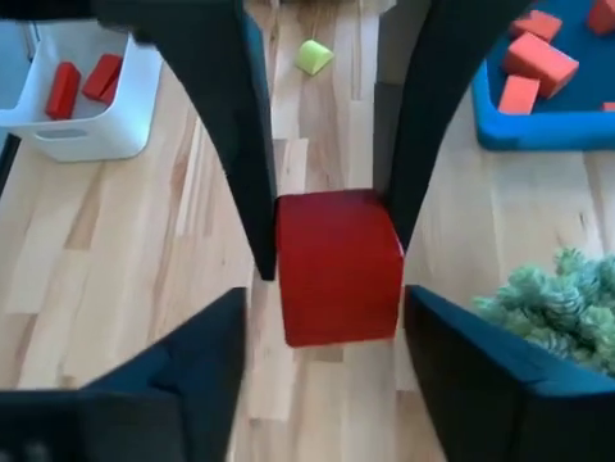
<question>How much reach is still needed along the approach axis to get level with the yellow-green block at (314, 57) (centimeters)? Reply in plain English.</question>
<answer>The remaining forward travel before the fingers are even with the yellow-green block at (314, 57) is 41.6cm.</answer>
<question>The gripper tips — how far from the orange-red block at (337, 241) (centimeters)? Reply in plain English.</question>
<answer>From the fingertips, the distance to the orange-red block at (337, 241) comes to 1.8cm.</answer>
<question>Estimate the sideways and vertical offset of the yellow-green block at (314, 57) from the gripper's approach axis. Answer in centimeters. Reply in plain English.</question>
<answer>The alignment correction needed for the yellow-green block at (314, 57) in the tool frame is 1.7cm right and 7.5cm up.</answer>
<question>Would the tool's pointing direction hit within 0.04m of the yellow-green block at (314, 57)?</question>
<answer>No.</answer>
